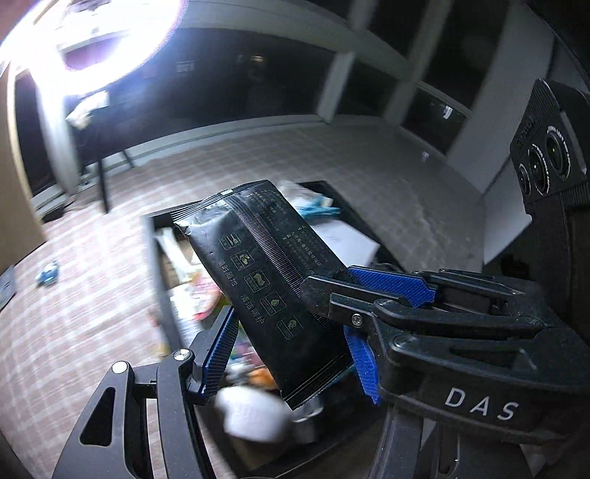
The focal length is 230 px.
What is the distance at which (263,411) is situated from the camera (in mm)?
154

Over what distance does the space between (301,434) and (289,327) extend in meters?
0.143

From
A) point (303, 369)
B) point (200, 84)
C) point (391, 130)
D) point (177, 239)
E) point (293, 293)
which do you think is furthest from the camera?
point (391, 130)

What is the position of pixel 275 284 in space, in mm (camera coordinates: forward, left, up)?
(134, 10, -22)

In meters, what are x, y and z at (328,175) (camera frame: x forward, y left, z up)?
(0.525, -0.087, 0.175)

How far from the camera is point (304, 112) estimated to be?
761 mm

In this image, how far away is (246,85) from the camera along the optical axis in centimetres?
52.1

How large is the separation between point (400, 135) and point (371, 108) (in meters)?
0.221

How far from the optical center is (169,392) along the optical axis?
5.6cm

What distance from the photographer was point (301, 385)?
10.8cm

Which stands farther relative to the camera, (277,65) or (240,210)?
(277,65)

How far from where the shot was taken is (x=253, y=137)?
1.877 feet

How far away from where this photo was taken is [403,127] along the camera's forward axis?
1109mm

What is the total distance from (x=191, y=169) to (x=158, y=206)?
130 millimetres

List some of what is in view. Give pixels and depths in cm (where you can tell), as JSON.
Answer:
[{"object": "black desk tray", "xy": [158, 251], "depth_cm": 25.8}, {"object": "table leg", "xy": [103, 184], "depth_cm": 27.7}, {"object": "black foil packet", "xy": [265, 280], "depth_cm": 13.5}, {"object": "bright lamp", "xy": [110, 33]}]

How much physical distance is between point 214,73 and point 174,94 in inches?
4.66

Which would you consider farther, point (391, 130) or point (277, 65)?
point (391, 130)

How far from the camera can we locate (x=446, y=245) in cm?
48.5
